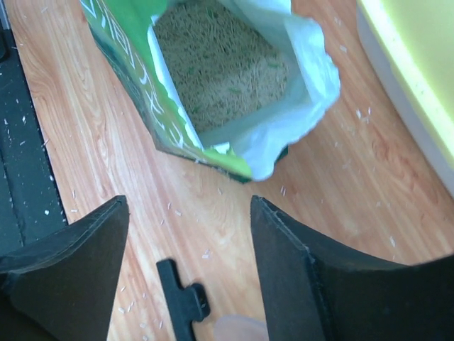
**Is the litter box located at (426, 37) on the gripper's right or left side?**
right

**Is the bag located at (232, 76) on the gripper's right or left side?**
right

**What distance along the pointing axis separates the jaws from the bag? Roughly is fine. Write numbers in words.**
nineteen centimetres

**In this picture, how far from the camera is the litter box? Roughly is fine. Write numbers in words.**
twenty-three centimetres

